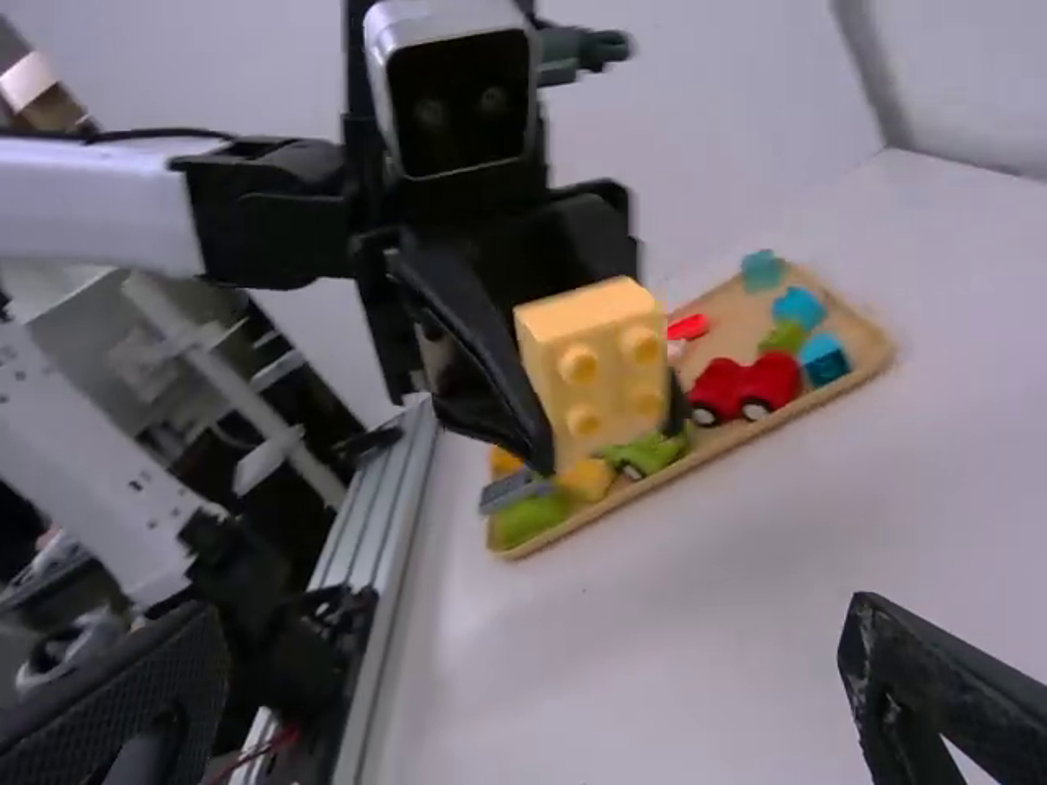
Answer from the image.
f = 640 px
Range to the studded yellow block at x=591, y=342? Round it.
0.15 m
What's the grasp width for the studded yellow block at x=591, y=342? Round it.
0.03 m
